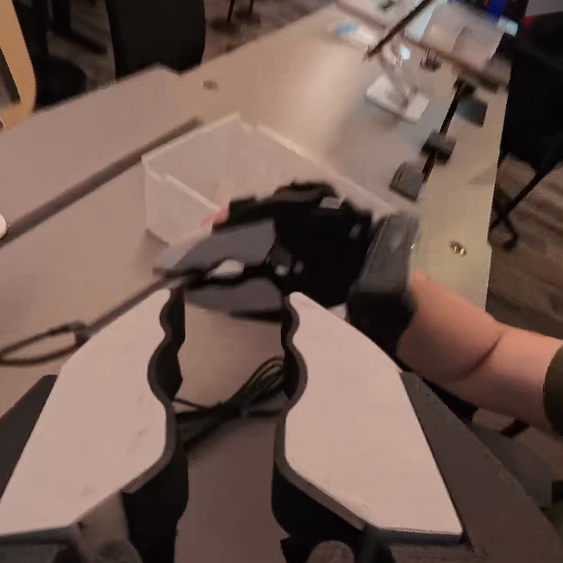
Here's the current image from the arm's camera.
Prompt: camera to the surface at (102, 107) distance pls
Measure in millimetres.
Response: 725 mm

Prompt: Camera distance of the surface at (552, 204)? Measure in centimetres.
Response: 308.7 cm

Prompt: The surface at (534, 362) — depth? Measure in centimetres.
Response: 45.6 cm

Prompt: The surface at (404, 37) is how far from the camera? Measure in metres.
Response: 1.830 m

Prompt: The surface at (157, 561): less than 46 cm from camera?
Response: yes

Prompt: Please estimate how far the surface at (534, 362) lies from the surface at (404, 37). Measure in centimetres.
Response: 172.5 cm

